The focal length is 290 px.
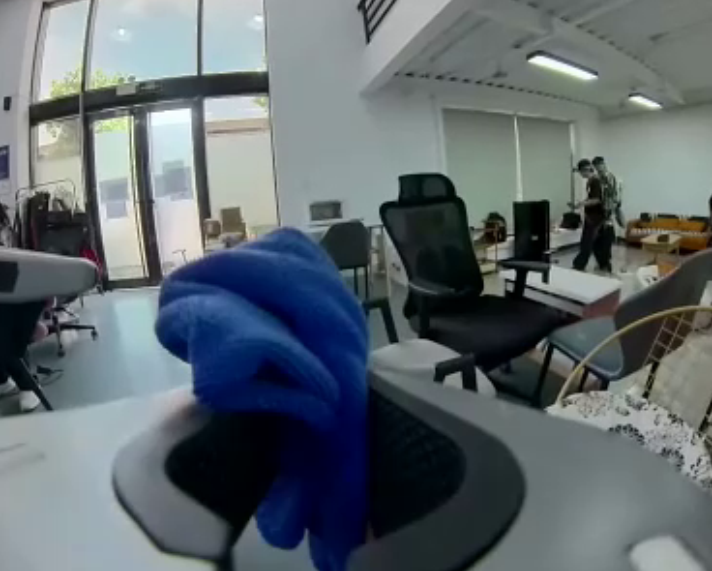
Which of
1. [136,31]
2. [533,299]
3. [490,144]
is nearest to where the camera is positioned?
[533,299]

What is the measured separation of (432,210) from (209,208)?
2950 mm

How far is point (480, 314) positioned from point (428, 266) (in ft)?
1.085

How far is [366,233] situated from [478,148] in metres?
2.830

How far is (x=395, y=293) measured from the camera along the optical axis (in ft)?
9.993

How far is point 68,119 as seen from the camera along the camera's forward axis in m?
2.357

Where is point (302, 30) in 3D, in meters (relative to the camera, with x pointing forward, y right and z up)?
(2.709, -0.609, 3.107)

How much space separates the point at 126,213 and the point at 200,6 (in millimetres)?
2948

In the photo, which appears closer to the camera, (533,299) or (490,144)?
(533,299)

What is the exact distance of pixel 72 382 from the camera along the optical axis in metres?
1.402

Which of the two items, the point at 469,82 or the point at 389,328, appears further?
the point at 469,82

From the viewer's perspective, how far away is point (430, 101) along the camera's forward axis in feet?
11.279

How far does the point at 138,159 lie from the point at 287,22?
2593 mm

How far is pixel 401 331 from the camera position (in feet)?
7.381

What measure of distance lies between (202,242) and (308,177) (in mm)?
1617

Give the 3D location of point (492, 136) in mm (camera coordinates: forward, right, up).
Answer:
(3938, 2152, 2200)

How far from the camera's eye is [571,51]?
224.3 cm

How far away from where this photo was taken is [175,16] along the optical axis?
235.7 cm

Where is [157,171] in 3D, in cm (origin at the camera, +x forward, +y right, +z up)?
(300.7, -250.3, 136.3)

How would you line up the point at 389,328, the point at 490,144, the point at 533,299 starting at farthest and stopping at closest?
the point at 490,144 → the point at 533,299 → the point at 389,328

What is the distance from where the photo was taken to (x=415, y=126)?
3.478 metres

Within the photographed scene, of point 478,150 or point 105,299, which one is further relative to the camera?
point 478,150

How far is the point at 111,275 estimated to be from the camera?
10.402ft
